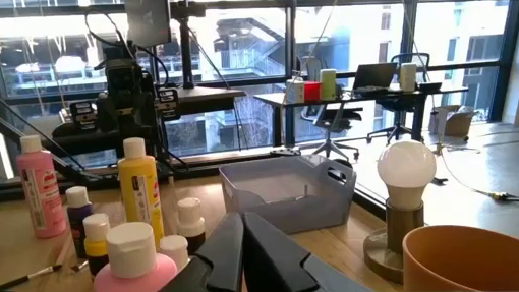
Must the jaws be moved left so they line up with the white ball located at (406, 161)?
no
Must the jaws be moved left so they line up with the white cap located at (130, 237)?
yes
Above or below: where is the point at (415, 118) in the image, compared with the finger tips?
above
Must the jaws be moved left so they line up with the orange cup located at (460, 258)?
no
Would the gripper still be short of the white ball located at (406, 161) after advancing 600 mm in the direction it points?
no
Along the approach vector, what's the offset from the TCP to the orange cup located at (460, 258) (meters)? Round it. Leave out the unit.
0.12
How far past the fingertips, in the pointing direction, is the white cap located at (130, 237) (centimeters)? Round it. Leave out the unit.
6
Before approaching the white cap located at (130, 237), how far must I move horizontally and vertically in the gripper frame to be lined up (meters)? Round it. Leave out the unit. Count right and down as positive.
-0.06, 0.04
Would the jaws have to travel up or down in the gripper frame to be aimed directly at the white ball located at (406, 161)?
down
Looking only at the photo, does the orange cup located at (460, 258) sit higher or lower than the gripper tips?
lower
